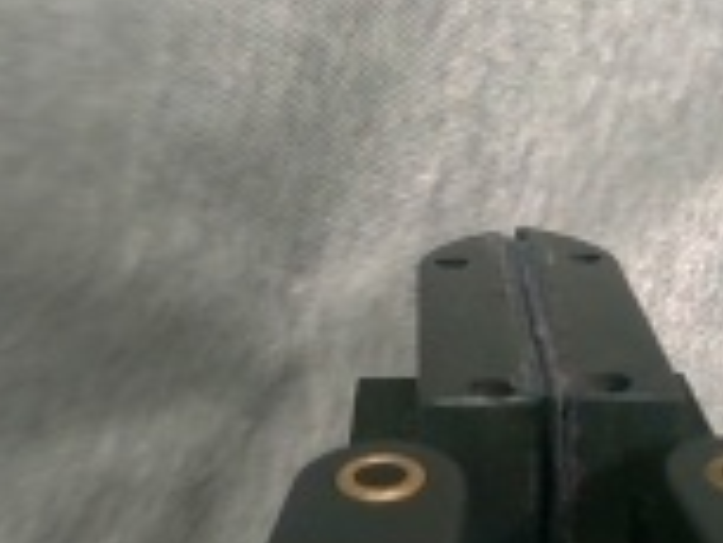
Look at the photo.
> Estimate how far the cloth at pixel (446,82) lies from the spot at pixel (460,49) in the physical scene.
4mm
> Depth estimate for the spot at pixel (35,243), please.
103mm
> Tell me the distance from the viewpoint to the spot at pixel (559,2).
123mm
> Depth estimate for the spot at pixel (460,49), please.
120mm
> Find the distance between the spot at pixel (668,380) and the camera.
85mm
